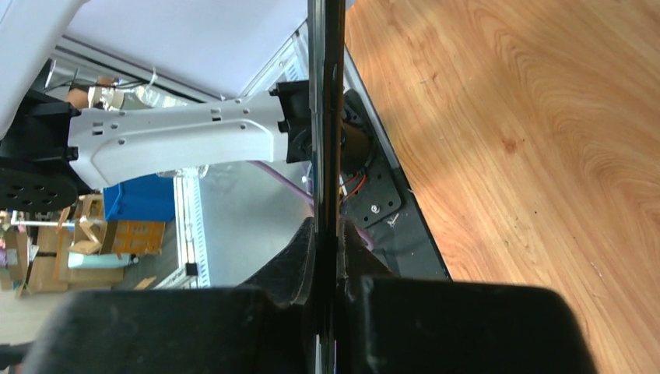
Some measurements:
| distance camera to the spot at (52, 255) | 2830 millimetres |
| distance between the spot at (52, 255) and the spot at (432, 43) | 3546 millimetres |
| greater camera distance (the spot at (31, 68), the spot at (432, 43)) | The spot at (432, 43) |
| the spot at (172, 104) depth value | 650 millimetres |
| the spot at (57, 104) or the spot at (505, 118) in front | The spot at (57, 104) |
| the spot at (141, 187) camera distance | 2410 millimetres |
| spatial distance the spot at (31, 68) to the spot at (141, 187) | 2486 millimetres |
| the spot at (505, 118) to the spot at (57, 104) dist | 430 millimetres |
